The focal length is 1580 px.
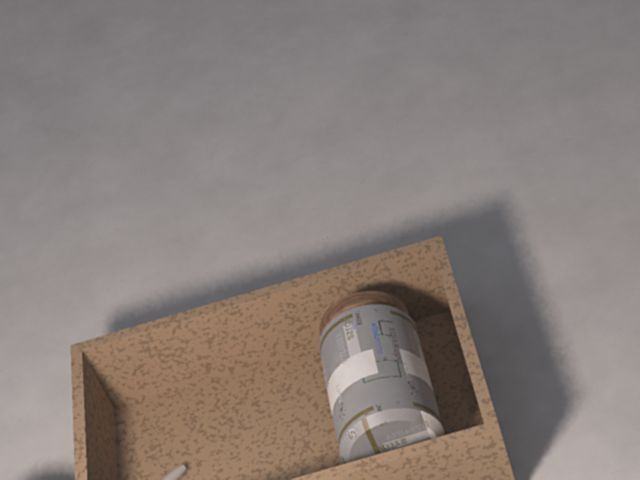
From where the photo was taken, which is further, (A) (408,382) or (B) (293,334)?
(B) (293,334)

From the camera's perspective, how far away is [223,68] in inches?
61.84

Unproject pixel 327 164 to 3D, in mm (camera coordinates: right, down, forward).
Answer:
(7, -68, 1424)

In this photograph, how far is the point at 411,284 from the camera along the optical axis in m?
1.23

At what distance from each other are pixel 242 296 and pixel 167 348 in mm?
74

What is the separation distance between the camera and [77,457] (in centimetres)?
114.5

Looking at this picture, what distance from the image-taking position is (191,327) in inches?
48.23

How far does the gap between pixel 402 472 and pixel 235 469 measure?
16.8 cm

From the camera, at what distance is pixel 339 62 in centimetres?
152.8

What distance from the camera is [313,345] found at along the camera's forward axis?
1257 mm

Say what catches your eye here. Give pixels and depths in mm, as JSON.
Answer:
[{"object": "jar", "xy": [376, 376], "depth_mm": 1121}]

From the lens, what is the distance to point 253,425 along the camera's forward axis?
4.004 feet

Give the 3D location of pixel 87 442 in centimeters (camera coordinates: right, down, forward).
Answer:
(-17.0, 14.8, 115.9)

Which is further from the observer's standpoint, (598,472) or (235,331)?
(235,331)

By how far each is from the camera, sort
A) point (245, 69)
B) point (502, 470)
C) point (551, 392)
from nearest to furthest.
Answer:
point (502, 470), point (551, 392), point (245, 69)

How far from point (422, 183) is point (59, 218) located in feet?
1.13

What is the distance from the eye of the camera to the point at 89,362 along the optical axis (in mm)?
1234

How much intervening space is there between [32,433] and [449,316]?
13.76 inches
